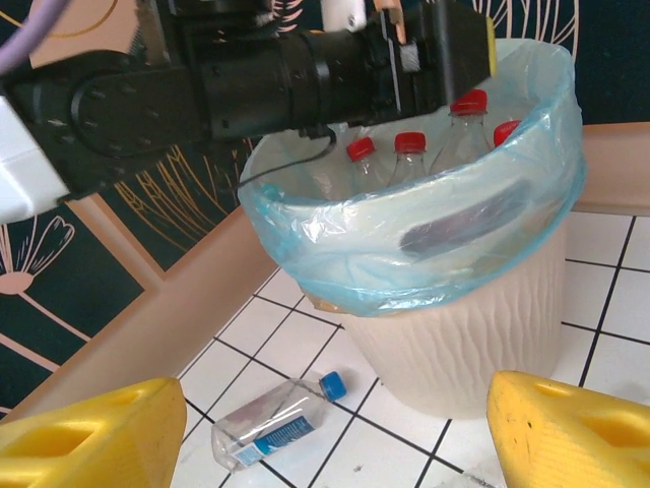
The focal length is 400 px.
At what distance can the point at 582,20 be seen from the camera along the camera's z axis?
454 millimetres

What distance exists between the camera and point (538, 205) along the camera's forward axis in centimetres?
24.1

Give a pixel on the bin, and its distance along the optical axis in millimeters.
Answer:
[457,336], 307 millimeters

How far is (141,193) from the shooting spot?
634 mm

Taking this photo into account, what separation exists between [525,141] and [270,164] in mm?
226

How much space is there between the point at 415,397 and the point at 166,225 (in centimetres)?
48.4

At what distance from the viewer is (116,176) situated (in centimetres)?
19.7

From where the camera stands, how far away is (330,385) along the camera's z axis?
0.464m

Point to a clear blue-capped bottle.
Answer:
(274,417)

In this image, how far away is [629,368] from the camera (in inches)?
15.32

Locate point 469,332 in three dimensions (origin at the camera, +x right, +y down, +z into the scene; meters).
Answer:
(0.111, 0.065, 0.306)

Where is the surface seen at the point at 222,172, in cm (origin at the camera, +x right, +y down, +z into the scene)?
(-18.7, -13.9, 73.5)

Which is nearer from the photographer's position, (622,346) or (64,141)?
(64,141)

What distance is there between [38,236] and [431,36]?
557mm

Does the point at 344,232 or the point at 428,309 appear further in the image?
the point at 428,309

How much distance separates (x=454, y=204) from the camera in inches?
8.95

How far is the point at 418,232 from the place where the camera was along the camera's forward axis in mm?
237

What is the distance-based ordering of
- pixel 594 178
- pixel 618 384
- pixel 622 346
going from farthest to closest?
pixel 594 178, pixel 622 346, pixel 618 384

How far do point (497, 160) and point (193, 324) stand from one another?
634 millimetres
